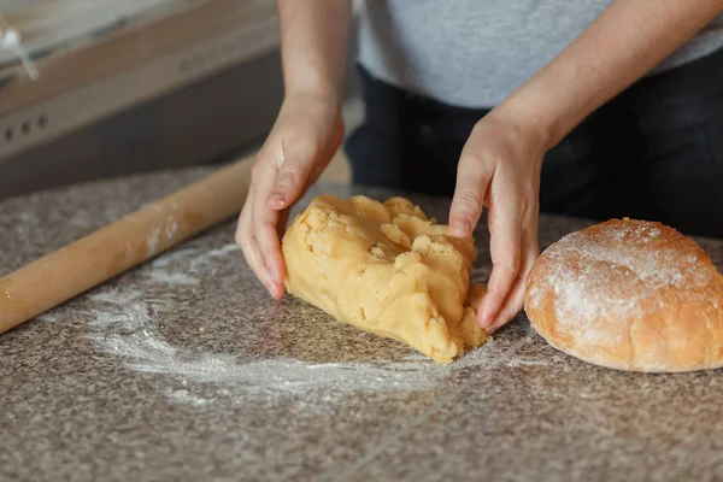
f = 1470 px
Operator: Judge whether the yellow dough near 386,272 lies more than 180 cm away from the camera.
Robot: No.
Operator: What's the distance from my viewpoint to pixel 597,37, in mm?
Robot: 1153 mm.
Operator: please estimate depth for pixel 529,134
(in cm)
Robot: 113.0 cm.
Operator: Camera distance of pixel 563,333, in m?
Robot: 1.050 m.
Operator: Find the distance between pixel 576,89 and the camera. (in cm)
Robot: 115.0 cm.
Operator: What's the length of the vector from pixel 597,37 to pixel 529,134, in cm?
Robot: 9.8 cm.
